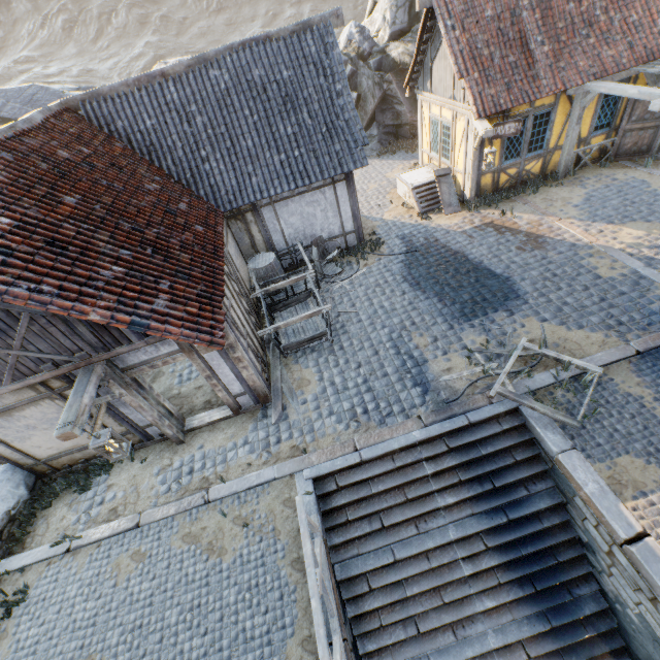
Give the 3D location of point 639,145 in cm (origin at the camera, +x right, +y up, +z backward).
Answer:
(1081, 642, -1151)

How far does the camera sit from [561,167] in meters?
11.8

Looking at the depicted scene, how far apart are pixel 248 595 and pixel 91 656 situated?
2635mm

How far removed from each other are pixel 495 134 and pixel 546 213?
3008 mm

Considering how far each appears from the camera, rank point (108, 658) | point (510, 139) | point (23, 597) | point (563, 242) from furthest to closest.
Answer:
1. point (510, 139)
2. point (563, 242)
3. point (23, 597)
4. point (108, 658)

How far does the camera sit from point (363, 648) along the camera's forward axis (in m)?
5.97

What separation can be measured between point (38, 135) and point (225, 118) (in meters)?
4.19

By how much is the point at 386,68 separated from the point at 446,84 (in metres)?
7.42

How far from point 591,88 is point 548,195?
302 cm

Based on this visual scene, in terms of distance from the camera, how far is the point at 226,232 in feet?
30.6

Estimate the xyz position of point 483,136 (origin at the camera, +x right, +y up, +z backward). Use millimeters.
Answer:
(4300, 5429, -9266)

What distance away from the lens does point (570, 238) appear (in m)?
9.64

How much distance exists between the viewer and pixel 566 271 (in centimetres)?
877

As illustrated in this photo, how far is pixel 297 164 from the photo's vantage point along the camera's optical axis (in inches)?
357

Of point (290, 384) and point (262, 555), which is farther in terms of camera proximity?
point (290, 384)

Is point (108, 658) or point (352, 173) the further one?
point (352, 173)

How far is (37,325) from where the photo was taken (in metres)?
4.96

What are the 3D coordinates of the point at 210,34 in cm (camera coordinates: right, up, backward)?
(-1711, 4244, -4741)

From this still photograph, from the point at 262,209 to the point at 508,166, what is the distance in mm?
8685

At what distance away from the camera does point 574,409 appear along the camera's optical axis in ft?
20.6

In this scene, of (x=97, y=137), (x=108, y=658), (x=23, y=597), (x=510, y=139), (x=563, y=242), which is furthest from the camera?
(x=510, y=139)

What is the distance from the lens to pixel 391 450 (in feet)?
21.2
